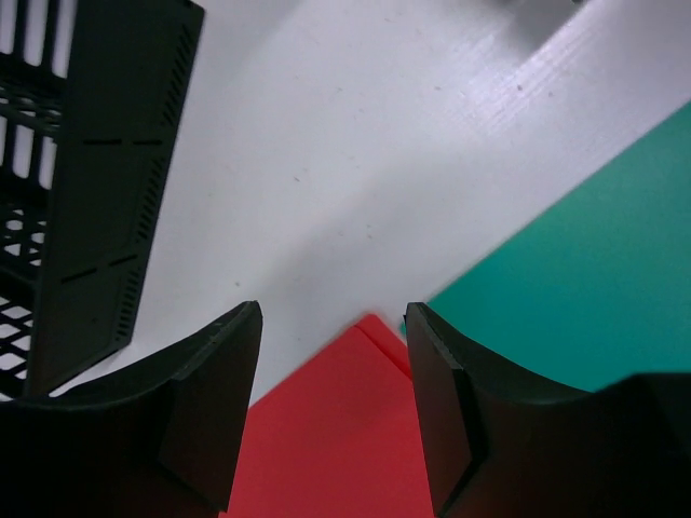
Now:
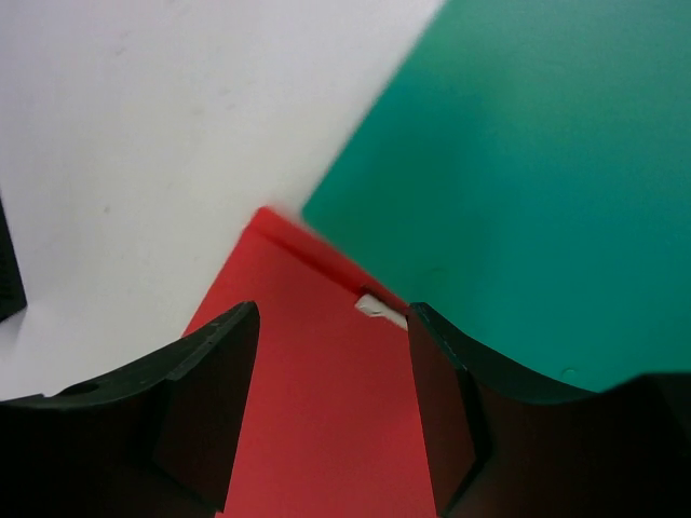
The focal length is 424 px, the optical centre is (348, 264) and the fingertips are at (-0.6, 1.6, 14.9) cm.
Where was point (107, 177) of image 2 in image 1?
[248, 260]
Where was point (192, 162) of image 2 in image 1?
[323, 267]
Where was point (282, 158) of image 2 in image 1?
[398, 280]
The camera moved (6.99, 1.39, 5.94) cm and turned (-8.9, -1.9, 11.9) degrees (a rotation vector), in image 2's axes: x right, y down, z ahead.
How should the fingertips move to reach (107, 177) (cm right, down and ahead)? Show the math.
Match in image 1: (248, 260)
Lens distortion: small
With the camera's turn undone = (248, 260) rotated by (8.9, 1.9, -11.9) degrees = (256, 214)
Disparity in x = 256 − 107 = 149 px
Pixels from centre = 256 − 348 = -92 px
Depth = (focal length × move right − pixels from centre × move ahead) ÷ disparity = (424 × 6.99 − (-92) × 5.94) ÷ 149 = (2963.76 − (-546.48)) ÷ 149 = 3510.24 ÷ 149 = 23.6 cm
Right of the camera ≈ -13.6 cm
Down from the camera ≈ -4.9 cm
Offset = (right, down, depth) − fingertips = (-13.6, -4.9, 23.6) − (-0.6, 1.6, 14.9) = (-13.0, -6.5, 8.7) cm
Between the fingers? no
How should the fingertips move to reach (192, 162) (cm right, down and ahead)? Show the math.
Match in image 1: (323, 267)
Lens distortion: small
With the camera's turn undone = (323, 267) rotated by (8.9, 1.9, -11.9) degrees = (331, 205)
Disparity in x = 331 − 192 = 139 px
Pixels from centre = 331 − 348 = -17 px
Depth = (focal length × move right − pixels from centre × move ahead) ÷ disparity = (424 × 6.99 − (-17) × 5.94) ÷ 139 = (2963.76 − (-100.98)) ÷ 139 = 3064.74 ÷ 139 = 22.0 cm
Right of the camera ≈ -8.2 cm
Down from the camera ≈ -5.4 cm
Offset = (right, down, depth) − fingertips = (-8.2, -5.4, 22.0) − (-0.6, 1.6, 14.9) = (-7.6, -7.0, 7.1) cm
Between the fingers? no
